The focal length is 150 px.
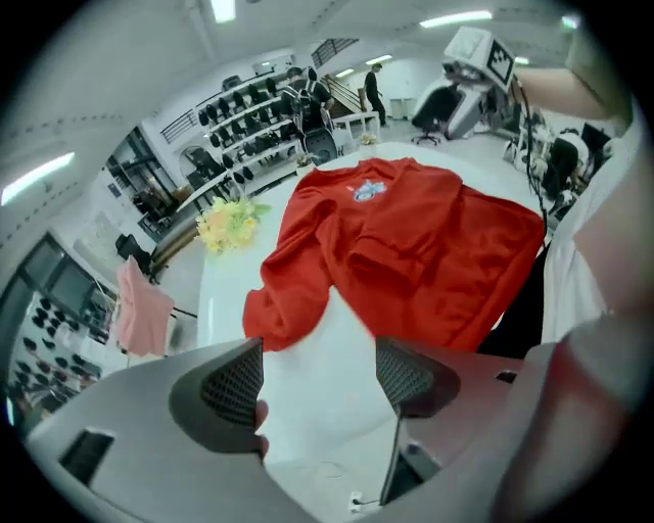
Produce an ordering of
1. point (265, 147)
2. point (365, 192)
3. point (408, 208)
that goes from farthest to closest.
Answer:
1. point (265, 147)
2. point (365, 192)
3. point (408, 208)

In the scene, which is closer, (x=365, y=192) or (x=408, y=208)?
(x=408, y=208)

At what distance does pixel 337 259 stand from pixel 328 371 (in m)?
0.127

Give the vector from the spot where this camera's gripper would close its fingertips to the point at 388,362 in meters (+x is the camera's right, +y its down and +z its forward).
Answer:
(0.030, 0.005, -0.034)

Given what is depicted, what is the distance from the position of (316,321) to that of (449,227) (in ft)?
0.746

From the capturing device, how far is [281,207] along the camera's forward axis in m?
0.373

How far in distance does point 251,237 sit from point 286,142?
2.872 m

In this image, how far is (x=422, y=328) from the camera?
0.132 metres

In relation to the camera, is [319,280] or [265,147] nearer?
[319,280]

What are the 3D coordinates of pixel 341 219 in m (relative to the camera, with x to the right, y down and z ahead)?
(0.029, -0.068, 0.239)

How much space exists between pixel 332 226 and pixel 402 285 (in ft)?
0.417

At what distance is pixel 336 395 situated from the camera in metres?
0.122

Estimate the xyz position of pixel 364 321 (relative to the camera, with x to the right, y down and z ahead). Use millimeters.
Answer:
(42, 62, 151)

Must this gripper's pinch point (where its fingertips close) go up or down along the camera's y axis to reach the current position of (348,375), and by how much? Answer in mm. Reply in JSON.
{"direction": "down", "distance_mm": 60}

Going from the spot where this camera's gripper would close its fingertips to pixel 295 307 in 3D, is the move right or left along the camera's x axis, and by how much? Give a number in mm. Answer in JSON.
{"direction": "left", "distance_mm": 40}

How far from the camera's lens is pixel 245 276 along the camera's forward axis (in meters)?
0.258

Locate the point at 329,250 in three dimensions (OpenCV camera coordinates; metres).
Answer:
(0.007, -0.014, 0.198)

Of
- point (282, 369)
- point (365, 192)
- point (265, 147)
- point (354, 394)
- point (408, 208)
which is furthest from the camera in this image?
point (265, 147)

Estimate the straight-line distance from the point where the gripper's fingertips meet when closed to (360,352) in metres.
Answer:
0.059

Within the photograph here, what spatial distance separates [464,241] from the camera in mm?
171

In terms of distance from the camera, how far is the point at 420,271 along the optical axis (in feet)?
0.543

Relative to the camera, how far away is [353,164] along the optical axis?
0.440 m

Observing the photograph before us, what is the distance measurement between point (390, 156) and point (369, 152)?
0.236 feet

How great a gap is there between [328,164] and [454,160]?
41.1 cm

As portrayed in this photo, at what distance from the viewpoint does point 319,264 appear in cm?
21.3

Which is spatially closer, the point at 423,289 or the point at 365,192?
the point at 423,289

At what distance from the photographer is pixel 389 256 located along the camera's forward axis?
0.182 meters
